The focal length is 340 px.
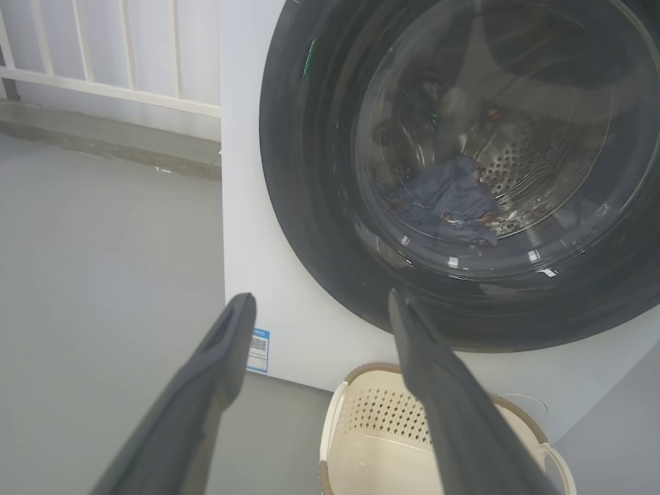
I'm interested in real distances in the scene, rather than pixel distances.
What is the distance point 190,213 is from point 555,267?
99.2cm

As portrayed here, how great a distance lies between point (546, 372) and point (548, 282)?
0.172m

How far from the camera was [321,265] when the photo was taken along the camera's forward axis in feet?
1.361

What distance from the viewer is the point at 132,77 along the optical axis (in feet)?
4.157

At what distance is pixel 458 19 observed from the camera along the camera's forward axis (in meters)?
0.307

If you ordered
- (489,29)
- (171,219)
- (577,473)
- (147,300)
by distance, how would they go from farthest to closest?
(171,219)
(147,300)
(577,473)
(489,29)

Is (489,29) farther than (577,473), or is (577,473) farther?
(577,473)

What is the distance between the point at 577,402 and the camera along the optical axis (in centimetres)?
49.4

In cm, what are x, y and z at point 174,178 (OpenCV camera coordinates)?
(-57.7, -25.5, 126.5)

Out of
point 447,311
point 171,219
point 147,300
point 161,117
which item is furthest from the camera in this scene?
point 161,117

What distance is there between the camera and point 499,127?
37.2 cm

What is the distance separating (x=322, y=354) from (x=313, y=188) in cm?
28.5

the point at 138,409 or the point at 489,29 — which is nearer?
the point at 489,29

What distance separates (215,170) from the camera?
4.121 feet

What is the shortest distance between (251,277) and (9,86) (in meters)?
1.772

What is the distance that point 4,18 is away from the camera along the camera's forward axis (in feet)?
4.053

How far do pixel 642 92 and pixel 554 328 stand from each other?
0.831ft

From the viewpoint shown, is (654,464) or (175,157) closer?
(654,464)

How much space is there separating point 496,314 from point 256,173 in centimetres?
33.4

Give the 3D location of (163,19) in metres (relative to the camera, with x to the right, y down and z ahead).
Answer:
(-0.557, -0.766, 1.145)

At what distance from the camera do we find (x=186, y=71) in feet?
4.031

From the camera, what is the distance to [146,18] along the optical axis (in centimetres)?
115.1

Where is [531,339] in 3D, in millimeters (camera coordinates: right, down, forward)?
(242, 111, 395)
